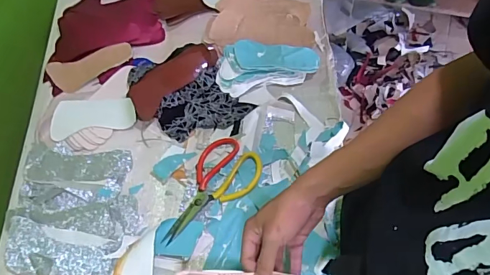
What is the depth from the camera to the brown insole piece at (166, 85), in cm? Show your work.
Opposite edges: (137, 116), (214, 48)
Physical span parallel to the image plane ≈ 20.4 cm
Span in the image = √((214 - 137)² + (116 - 48)²) = 103 px
Focal length ≈ 400 px
Depth = focal length × physical span / span in the image = 400 × 20.4 / 103 = 79.2 cm
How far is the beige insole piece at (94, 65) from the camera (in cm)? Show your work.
Opposite edges: (47, 77), (132, 53)
Physical span parallel to the image plane ≈ 18.1 cm
Span in the image = √((132 - 47)² + (77 - 53)²) = 88 px
Depth = focal length × physical span / span in the image = 400 × 18.1 / 88 = 82.3 cm
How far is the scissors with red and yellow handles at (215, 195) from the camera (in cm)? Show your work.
Opposite edges: (163, 238), (261, 175)
Physical span parallel to the image plane ≈ 20.1 cm
Span in the image = √((261 - 163)² + (238 - 175)²) = 117 px
Depth = focal length × physical span / span in the image = 400 × 20.1 / 117 = 68.7 cm
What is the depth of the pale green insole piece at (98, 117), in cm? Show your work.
Opposite edges: (50, 123), (134, 108)
Physical span parallel to the image plane ≈ 16.1 cm
Span in the image = √((134 - 50)² + (123 - 108)²) = 85 px
Depth = focal length × physical span / span in the image = 400 × 16.1 / 85 = 75.8 cm
